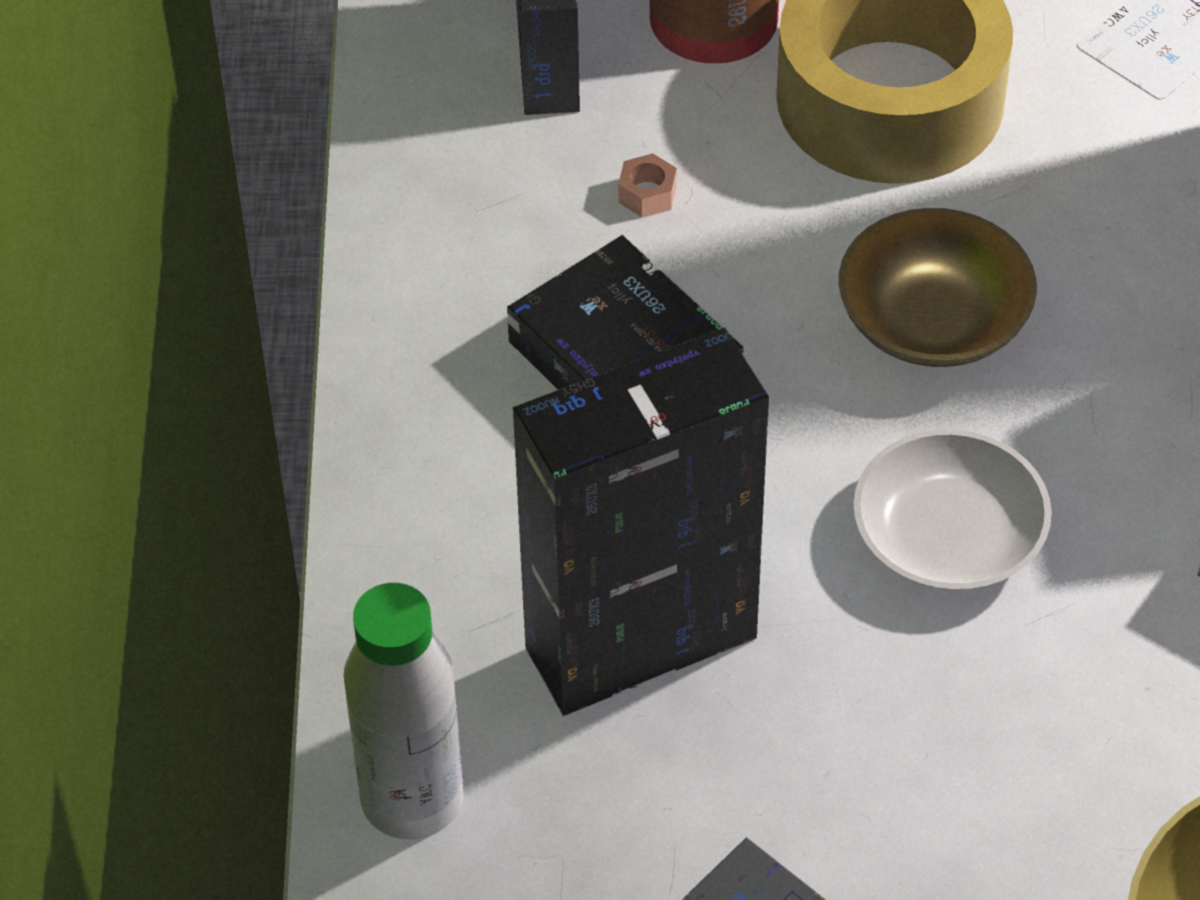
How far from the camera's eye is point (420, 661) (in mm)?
1254

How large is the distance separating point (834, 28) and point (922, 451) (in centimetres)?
25.3

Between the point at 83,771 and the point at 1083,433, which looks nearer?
the point at 83,771

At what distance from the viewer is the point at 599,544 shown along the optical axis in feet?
4.219

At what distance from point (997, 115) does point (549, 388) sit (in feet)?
0.865

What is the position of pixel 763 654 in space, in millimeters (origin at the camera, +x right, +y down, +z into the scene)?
(70, 88, 1392)

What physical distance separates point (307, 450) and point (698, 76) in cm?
103.2

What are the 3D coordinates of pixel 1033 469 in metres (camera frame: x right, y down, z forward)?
(0.191, 0.009, 1.428)

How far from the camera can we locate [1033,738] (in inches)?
53.75

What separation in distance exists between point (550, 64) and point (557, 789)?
15.09 inches

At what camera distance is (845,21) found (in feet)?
5.210

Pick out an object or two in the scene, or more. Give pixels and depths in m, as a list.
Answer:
- nut (647,173): 1.550 m

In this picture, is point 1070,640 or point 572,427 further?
point 1070,640

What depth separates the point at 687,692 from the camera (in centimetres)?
138.1

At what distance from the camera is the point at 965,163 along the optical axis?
1.558 meters

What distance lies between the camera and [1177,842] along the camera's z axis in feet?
4.209

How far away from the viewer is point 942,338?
1.490 m

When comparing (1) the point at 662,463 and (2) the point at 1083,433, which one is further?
(2) the point at 1083,433
